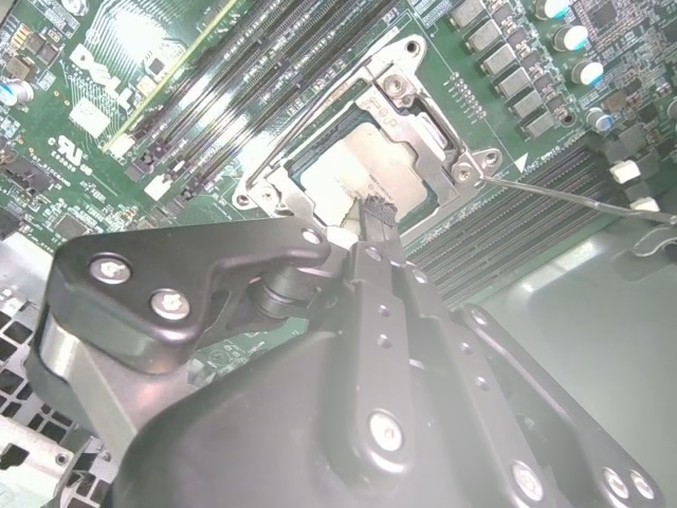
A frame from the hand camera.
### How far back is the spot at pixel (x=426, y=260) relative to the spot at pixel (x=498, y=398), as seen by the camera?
11.8 cm

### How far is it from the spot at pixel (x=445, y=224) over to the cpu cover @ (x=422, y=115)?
5.3 cm

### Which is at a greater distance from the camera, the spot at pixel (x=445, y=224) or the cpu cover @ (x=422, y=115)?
the spot at pixel (x=445, y=224)

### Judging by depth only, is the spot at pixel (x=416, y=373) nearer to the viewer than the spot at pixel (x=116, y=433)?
no

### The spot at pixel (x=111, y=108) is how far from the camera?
16.9 cm

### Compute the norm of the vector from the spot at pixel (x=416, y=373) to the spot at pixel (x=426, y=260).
11.5 cm

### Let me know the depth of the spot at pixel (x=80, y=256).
7.0 cm

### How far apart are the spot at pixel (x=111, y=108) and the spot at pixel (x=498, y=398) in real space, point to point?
17.5 cm

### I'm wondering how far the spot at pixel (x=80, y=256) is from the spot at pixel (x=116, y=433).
2.9 cm

